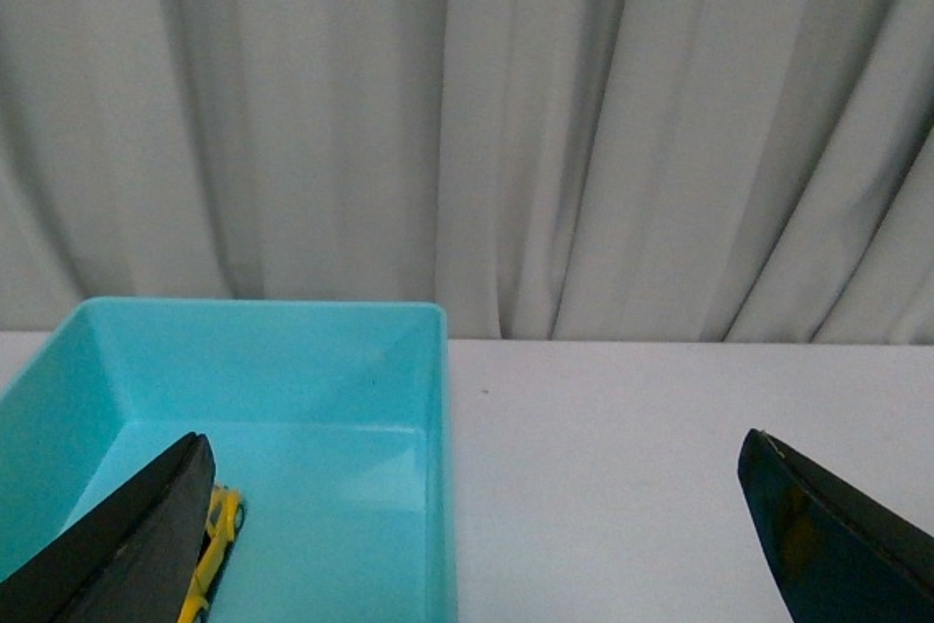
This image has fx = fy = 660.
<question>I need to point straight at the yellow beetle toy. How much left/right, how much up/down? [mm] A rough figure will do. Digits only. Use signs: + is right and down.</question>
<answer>-113, 233</answer>
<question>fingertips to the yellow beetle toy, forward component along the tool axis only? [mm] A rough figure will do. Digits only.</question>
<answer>154</answer>
